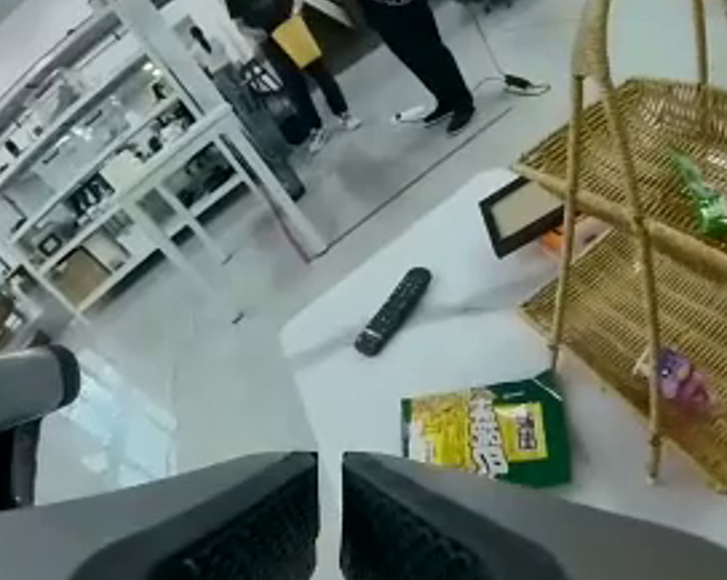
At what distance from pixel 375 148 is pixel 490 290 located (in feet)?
6.743

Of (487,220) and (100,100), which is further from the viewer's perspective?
(100,100)

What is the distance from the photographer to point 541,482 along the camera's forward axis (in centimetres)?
32.9

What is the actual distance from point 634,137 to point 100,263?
3787mm

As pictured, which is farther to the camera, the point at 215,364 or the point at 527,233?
the point at 215,364

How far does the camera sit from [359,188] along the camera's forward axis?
210.4cm

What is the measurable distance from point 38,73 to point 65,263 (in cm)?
161.2

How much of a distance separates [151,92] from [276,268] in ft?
7.285

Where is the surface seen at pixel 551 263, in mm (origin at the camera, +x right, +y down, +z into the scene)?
(241, -32, 496)

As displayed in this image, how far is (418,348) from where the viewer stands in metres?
0.523

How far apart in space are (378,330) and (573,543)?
49.8 cm

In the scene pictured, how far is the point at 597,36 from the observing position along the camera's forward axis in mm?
161

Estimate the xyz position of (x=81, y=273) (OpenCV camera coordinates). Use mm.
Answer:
(-2475, -106, 3073)

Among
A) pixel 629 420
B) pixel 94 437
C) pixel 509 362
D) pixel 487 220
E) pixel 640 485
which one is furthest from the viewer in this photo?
pixel 94 437

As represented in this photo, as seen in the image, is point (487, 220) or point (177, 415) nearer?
point (487, 220)

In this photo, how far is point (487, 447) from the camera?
371mm

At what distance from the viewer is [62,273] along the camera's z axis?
301.4cm

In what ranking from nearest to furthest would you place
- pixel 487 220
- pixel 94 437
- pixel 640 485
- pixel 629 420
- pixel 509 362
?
pixel 640 485 → pixel 629 420 → pixel 509 362 → pixel 487 220 → pixel 94 437

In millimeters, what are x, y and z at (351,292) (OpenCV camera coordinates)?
(-20, 5, 682)

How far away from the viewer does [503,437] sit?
1.220 ft

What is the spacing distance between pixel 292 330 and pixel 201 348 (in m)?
1.317

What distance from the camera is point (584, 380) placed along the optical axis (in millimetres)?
376

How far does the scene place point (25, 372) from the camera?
0.109 metres
